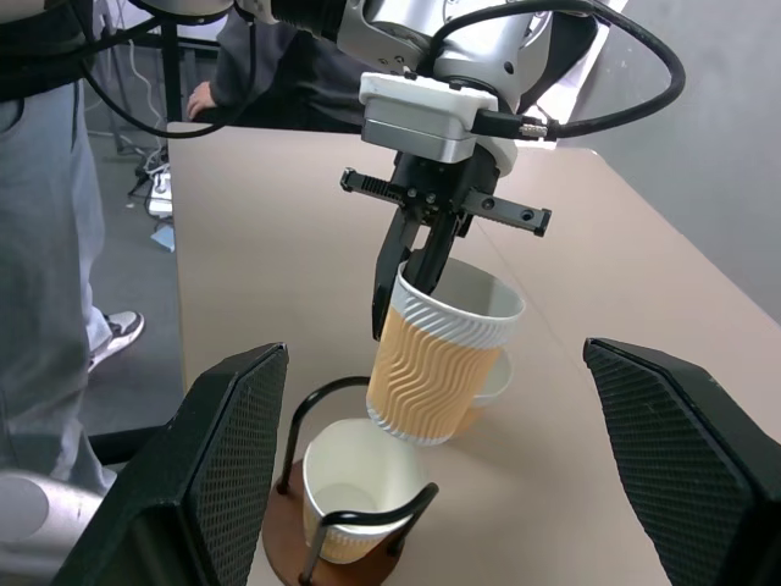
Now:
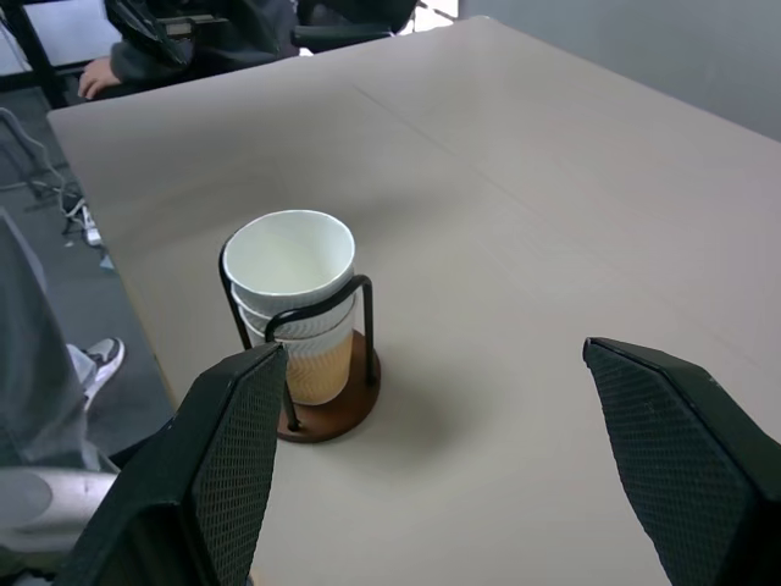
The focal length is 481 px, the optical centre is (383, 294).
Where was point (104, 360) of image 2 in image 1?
[121, 332]
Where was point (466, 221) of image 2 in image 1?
[526, 383]
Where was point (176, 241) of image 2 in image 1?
[248, 308]
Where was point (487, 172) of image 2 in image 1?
[559, 333]
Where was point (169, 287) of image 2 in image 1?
hidden
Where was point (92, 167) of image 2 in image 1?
[193, 197]
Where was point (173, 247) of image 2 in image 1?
[244, 314]
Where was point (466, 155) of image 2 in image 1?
[543, 306]
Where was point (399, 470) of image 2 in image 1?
out of view
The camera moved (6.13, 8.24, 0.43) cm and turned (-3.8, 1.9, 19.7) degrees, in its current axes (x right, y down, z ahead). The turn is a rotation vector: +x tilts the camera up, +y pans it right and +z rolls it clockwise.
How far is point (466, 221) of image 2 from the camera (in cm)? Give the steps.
Match in image 1: (526, 383)
Lens distortion: small
Without the rotation = (526, 383) rotated by (3.8, -1.9, -19.7) degrees = (524, 301)
Shift in y = 301 - 221 = 80 px
Pixels from centre = 301 - 294 = 7 px
Depth = (focal length * move down - pixels from centre * move ahead) / shift = (481 * 8.24 - 7 * 0.43) / 80 = (3963.44 - 3.01) / 80 = 3960.43 / 80 = 49.5 cm
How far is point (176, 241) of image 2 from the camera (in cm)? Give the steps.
Match in image 1: (248, 308)
Lens distortion: small
Without the rotation = (248, 308) rotated by (3.8, -1.9, -19.7) degrees = (239, 324)
Shift in y = 324 - 241 = 83 px
Pixels from centre = 324 - 294 = 30 px
Depth = (focal length * move down - pixels from centre * move ahead) / shift = (481 * 8.24 - 30 * 0.43) / 83 = (3963.44 - 12.9) / 83 = 3950.54 / 83 = 47.6 cm
